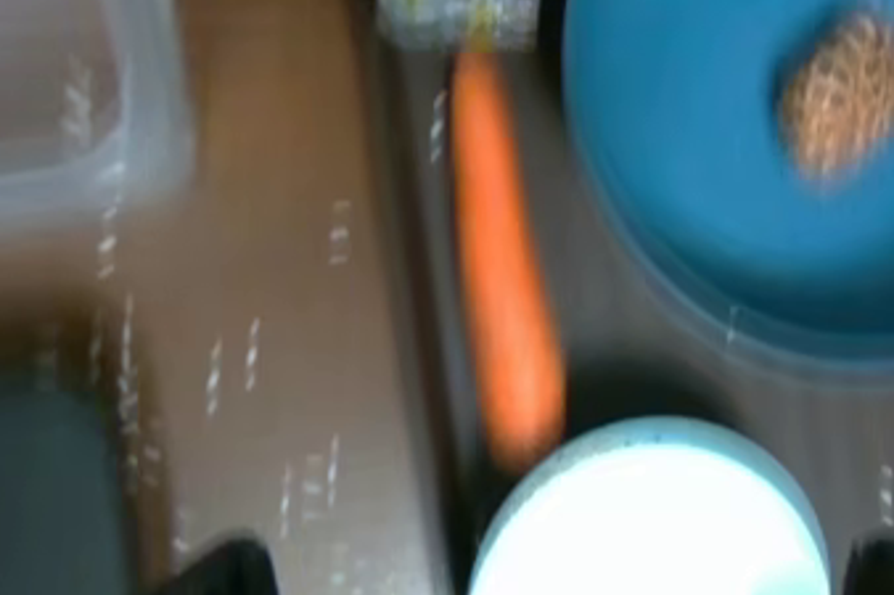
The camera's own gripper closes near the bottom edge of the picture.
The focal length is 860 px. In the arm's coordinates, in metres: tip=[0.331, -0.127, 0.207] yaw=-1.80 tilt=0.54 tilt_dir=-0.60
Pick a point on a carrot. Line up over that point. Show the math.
Carrot: at (511, 326)
Where the gripper would land: (434, 397)
Offset right in the image: about 0.024 m
Offset up in the image: about 0.026 m
Image right, in the arm's axes = (cos(yaw), sin(yaw)) = (cos(-1.80), sin(-1.80)) = (-0.227, -0.974)
Image up, in the arm's axes = (-sin(yaw), cos(yaw)) = (0.974, -0.227)
Move = offset right * image right + offset up * image up = 0.024 * (-0.227, -0.974) + 0.026 * (0.974, -0.227) = (0.020, -0.029) m
New position = tip + move = (0.331, -0.127) + (0.020, -0.029) = (0.351, -0.156) m
Length of the move = sqrt(0.020^2 + (-0.029)^2) = 0.035 m
Lined up already (within 0.02 m)? 0.035 >= 0.02, so no
